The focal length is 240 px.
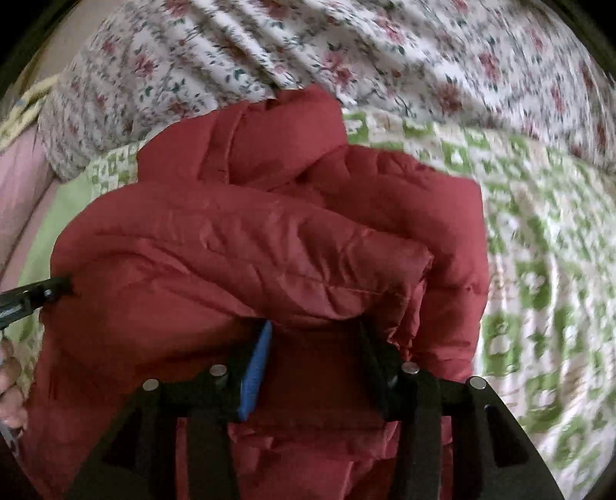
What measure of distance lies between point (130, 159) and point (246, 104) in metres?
0.265

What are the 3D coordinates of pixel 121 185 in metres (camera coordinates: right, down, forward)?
(-0.352, -0.143, 0.314)

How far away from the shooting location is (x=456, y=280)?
0.327 feet

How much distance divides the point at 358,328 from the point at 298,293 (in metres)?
0.032

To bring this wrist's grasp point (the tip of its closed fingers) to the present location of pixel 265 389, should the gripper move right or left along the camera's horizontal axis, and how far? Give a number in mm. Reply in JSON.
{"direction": "left", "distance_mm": 22}

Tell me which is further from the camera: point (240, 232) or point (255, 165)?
point (255, 165)

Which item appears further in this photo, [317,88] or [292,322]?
[317,88]

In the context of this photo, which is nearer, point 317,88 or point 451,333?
point 451,333

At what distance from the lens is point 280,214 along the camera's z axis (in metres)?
0.109

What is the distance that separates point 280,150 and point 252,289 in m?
0.143

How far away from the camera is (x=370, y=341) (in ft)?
0.302

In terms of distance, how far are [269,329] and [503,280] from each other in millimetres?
172

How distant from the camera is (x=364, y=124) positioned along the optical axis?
0.773ft

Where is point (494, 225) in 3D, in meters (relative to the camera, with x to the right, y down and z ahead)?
(0.165, -0.034, 0.166)

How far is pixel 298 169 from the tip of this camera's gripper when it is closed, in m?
0.141

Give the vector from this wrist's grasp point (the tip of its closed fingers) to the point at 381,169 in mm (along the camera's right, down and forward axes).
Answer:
(53, -111, 41)

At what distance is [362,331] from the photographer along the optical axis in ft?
0.327

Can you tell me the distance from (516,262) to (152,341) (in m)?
0.259

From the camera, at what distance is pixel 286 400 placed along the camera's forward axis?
8.8cm

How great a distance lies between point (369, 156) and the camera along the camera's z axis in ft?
0.607

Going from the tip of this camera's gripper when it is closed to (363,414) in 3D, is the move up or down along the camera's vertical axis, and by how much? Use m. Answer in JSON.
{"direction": "down", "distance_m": 0.022}

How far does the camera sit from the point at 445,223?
10.4 cm

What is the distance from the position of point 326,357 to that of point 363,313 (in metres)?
0.026

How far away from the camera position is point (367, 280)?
0.098 metres

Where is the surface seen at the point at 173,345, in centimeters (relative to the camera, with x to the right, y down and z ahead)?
(-6.8, 4.0, 9.7)
